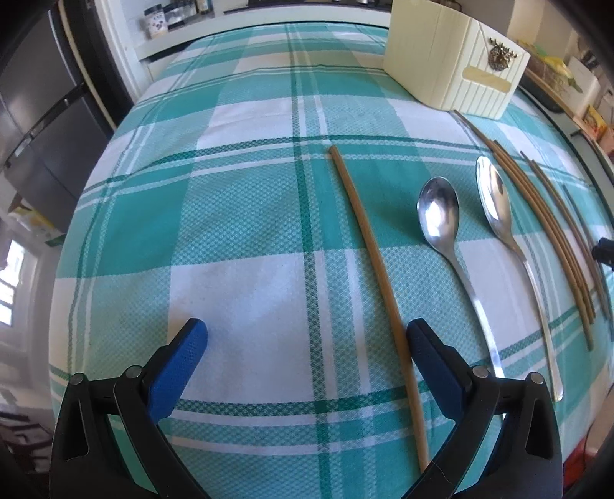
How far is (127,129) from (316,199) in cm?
26.0

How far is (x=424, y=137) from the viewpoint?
174 millimetres

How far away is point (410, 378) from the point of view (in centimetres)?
9.8

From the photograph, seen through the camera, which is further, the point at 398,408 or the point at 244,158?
the point at 244,158

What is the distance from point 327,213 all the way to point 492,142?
21.9 centimetres

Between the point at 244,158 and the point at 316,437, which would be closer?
the point at 316,437

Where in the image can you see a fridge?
(34, 114)

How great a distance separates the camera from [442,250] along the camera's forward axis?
127 mm

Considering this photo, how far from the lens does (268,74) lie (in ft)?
0.752

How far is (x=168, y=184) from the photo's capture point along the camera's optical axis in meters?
0.153

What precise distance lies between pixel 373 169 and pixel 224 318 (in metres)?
0.135

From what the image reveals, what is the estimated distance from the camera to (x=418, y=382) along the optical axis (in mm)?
98

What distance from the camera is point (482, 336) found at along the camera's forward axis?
0.105m

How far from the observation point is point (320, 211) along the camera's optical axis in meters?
0.139

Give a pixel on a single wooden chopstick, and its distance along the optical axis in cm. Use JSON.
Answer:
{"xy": [380, 268], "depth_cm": 12.3}

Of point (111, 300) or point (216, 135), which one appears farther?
point (216, 135)

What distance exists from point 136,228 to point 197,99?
0.176m

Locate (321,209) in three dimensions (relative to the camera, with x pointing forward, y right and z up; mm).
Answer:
(140, 9, 27)

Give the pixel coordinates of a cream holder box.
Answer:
[456,65]

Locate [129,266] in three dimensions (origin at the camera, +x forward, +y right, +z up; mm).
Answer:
(126, -116, -8)
